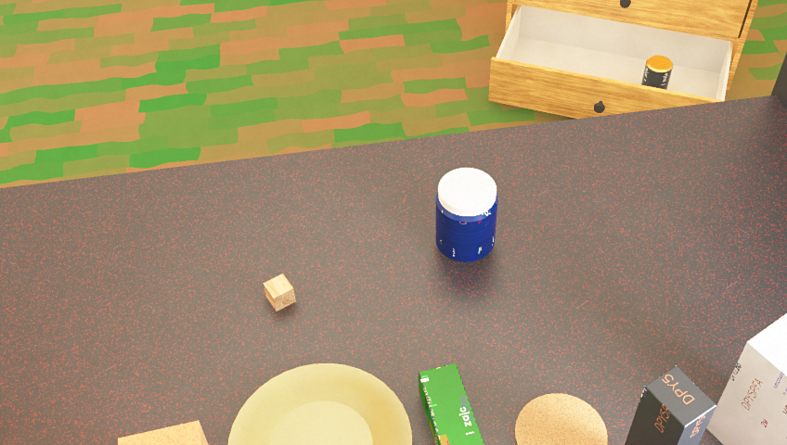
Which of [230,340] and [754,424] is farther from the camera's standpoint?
[230,340]

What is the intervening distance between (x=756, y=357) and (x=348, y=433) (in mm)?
421

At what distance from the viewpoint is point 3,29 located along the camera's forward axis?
2.650 meters

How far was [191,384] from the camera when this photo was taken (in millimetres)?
1020

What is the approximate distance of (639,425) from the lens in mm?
827

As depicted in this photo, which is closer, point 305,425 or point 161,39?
point 305,425

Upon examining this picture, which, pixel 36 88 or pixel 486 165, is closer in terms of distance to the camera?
pixel 486 165

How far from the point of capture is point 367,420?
0.977 m

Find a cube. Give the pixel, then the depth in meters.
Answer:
(279,292), 1.068 meters

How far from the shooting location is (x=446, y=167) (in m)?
1.234

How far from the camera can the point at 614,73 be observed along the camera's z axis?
2.404 metres

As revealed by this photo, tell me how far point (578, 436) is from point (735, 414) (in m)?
0.160

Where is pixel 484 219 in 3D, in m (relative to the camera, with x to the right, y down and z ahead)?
(0.108, -0.004, 1.064)

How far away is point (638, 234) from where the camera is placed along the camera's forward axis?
1.145 meters

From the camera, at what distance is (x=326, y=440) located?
37.94 inches

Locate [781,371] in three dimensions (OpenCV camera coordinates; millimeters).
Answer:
(353, 135, 816)

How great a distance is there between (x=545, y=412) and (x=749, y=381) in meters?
0.218

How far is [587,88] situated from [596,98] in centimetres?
3.6
